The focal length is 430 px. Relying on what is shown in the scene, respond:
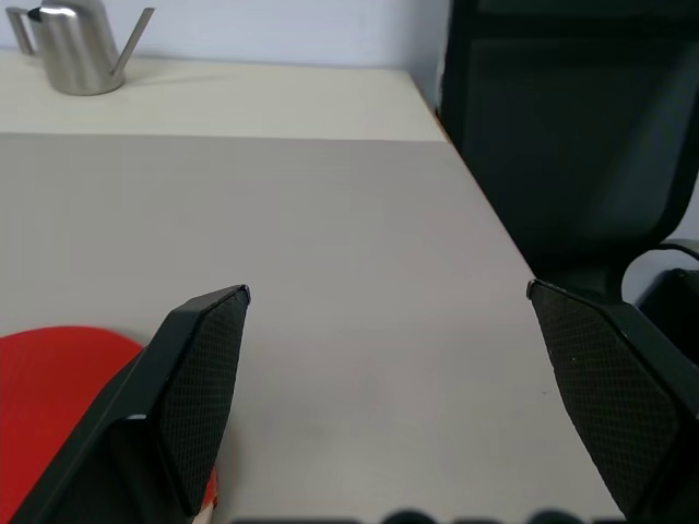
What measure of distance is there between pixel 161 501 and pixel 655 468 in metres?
0.074

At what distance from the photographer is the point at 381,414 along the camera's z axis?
0.780 feet

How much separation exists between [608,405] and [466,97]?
53.2cm

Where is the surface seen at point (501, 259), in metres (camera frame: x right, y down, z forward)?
(0.130, -0.002, 0.355)

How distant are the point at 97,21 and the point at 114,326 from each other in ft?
1.355

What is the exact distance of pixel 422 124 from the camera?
1.772ft

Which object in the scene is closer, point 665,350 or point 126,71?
point 665,350

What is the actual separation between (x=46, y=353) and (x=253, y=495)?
0.478 ft

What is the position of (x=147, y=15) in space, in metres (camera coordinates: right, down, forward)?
(-0.233, -0.292, 0.505)

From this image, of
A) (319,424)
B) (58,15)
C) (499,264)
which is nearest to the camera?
(319,424)

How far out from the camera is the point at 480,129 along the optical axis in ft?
1.839

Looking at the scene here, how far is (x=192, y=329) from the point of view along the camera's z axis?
0.240ft

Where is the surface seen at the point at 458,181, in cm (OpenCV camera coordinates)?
(11.8, -8.3, 44.4)

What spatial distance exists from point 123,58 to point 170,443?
1.930ft

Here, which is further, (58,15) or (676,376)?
(58,15)

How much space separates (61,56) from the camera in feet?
1.606

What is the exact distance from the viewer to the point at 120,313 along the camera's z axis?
27.0cm

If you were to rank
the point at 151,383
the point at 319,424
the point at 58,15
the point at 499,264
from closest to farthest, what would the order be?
1. the point at 151,383
2. the point at 319,424
3. the point at 499,264
4. the point at 58,15

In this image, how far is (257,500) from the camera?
0.200 m

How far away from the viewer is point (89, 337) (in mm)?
253

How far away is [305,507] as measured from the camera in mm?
204

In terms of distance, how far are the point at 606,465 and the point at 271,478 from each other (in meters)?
0.171
